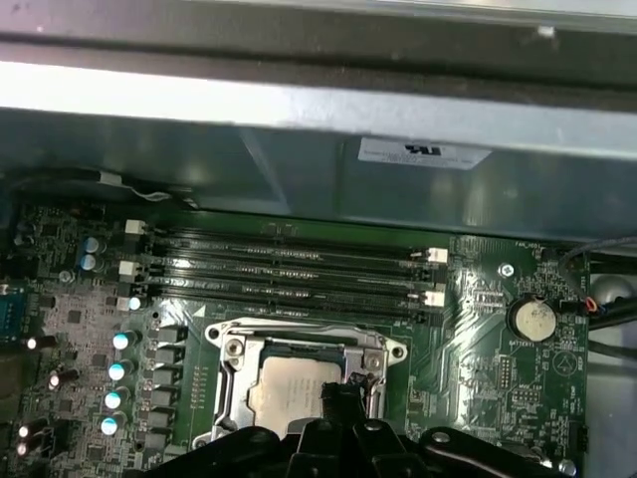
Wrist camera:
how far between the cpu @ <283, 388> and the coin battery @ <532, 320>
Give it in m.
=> 0.129 m.
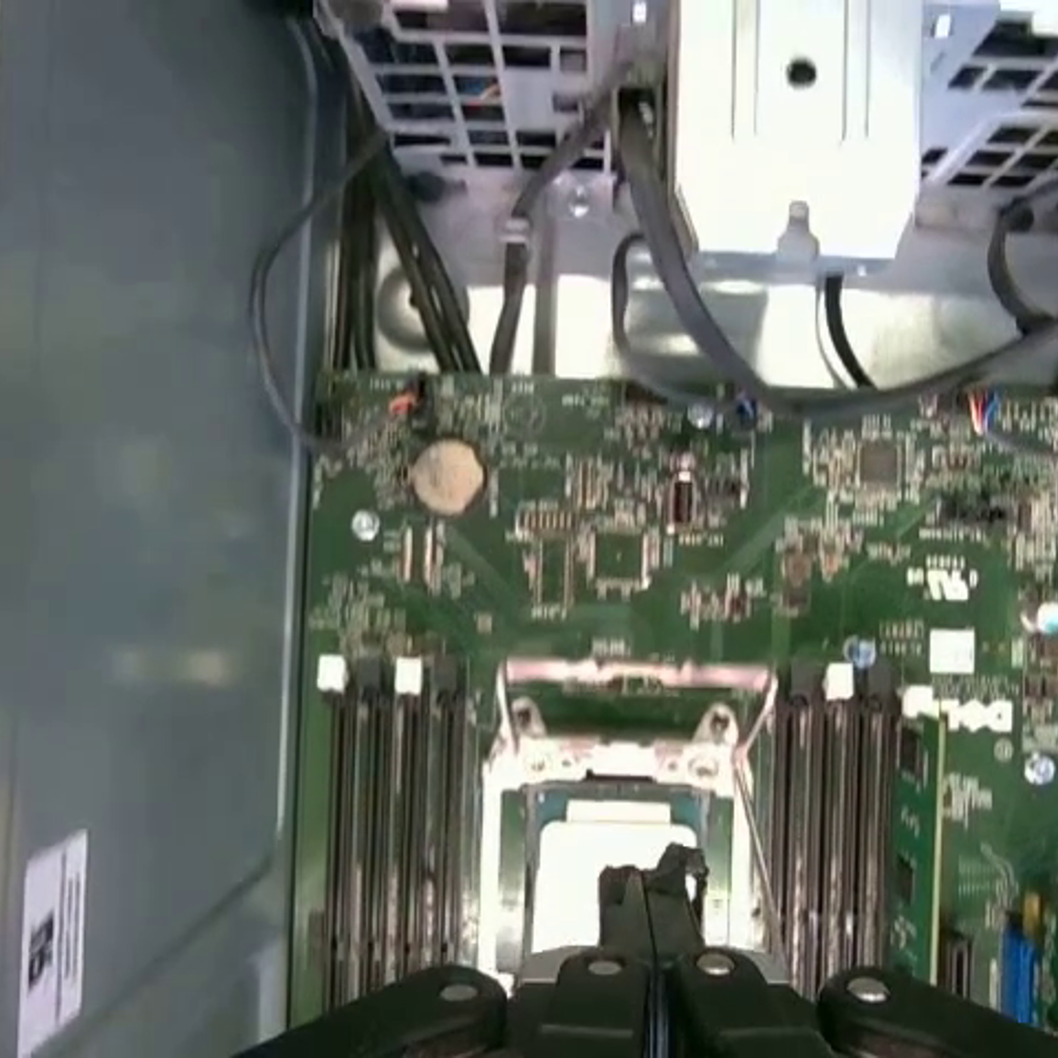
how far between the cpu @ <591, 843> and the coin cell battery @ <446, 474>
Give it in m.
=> 0.110 m.
